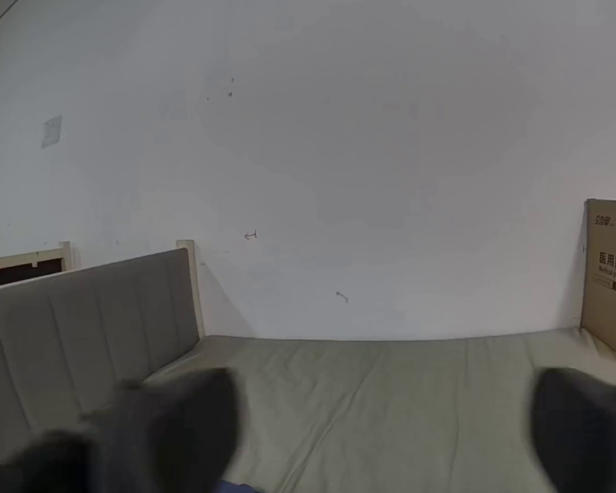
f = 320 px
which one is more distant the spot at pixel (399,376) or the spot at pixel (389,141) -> the spot at pixel (389,141)
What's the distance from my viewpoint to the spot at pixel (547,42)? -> 31.0 inches
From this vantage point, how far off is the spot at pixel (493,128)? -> 35.8 inches
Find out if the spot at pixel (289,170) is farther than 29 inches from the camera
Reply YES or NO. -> YES
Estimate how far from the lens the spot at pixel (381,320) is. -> 43.1 inches
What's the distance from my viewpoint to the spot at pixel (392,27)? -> 37.4 inches
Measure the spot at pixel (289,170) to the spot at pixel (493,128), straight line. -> 28.7 inches
